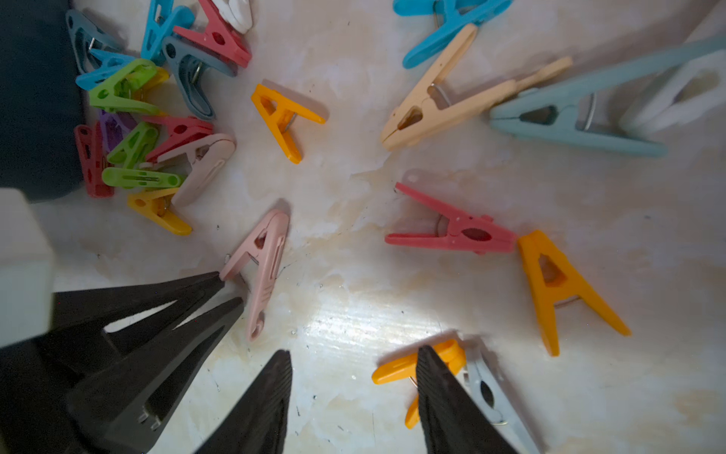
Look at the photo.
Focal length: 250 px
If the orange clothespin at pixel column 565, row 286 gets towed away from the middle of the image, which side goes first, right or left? Right.
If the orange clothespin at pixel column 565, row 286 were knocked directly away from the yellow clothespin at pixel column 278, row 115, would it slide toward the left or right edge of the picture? Right.
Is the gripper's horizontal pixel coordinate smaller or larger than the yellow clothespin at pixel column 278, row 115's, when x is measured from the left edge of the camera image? Larger.
